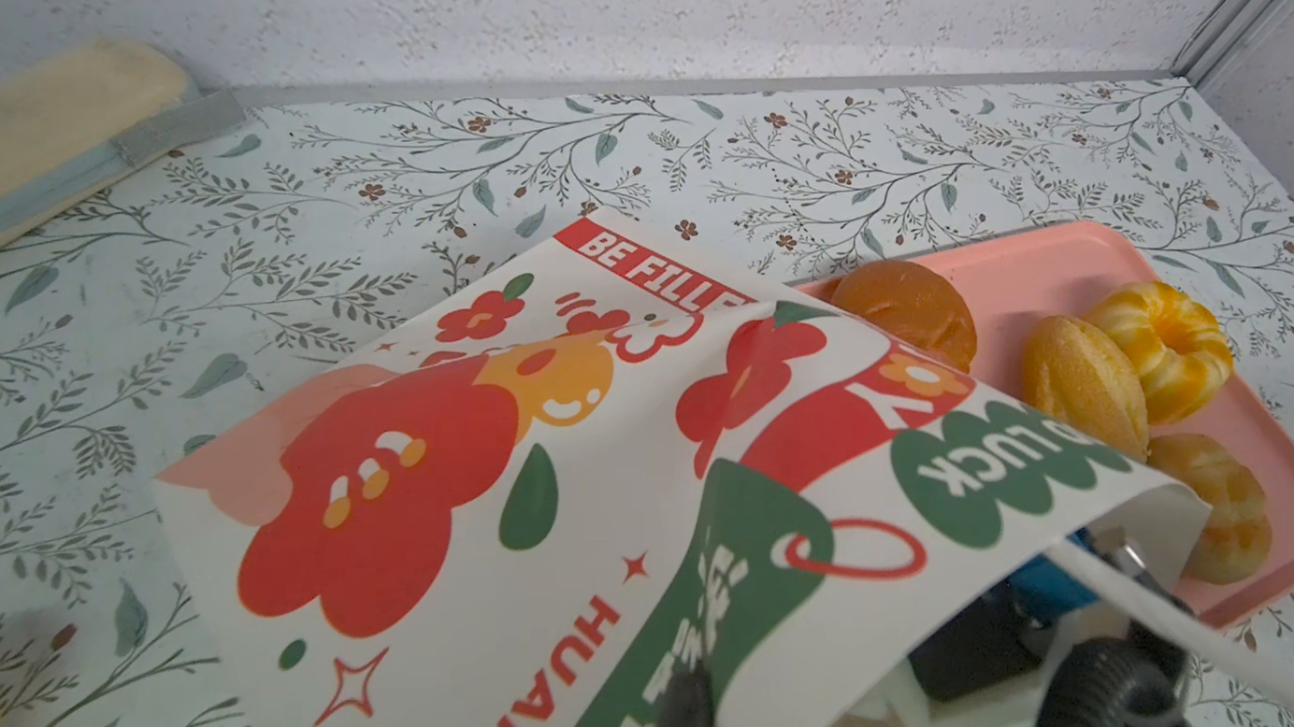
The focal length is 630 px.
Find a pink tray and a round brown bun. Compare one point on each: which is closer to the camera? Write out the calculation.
Pink tray: pixel (1048, 271), depth ≈ 49.2 cm
Round brown bun: pixel (892, 294), depth ≈ 39.0 cm
Compare the depths: 39.0 < 49.2
Closer to the camera: round brown bun
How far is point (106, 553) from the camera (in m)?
0.293
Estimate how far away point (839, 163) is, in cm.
51.9
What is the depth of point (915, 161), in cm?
53.8
